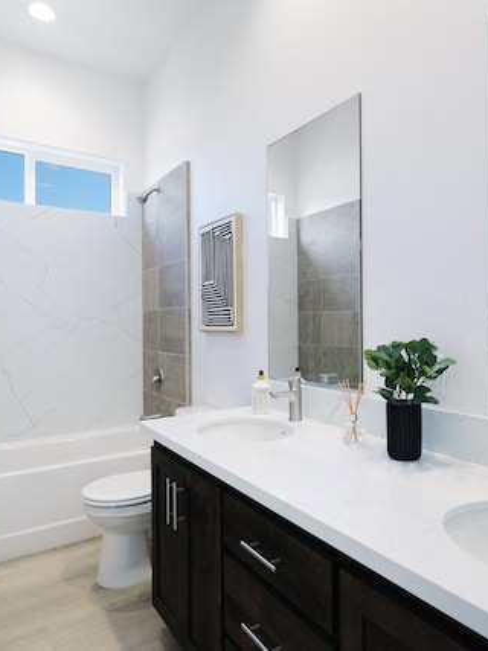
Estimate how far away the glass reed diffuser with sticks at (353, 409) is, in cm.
147.7
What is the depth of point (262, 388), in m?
1.972
